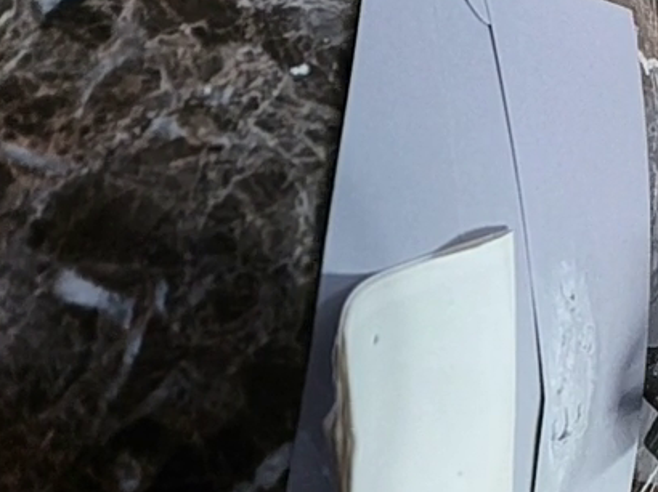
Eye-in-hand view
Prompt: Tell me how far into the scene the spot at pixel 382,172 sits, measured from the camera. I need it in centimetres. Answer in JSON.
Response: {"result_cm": 9.5}

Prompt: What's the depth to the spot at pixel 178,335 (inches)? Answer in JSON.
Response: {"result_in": 2.9}

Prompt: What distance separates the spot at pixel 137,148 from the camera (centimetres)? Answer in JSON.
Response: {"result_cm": 6.7}

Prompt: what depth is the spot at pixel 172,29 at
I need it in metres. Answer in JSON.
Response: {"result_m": 0.068}

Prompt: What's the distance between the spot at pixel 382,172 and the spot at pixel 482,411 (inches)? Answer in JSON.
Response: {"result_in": 2.4}

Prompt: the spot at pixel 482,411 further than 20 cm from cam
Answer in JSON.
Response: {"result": false}

